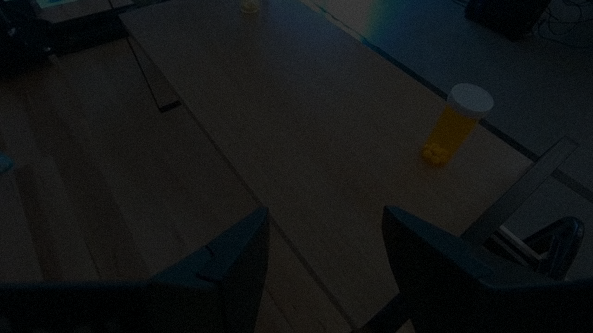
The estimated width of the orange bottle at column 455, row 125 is 23 mm.
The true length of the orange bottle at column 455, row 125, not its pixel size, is 65 mm.
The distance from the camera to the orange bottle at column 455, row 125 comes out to 200 mm.
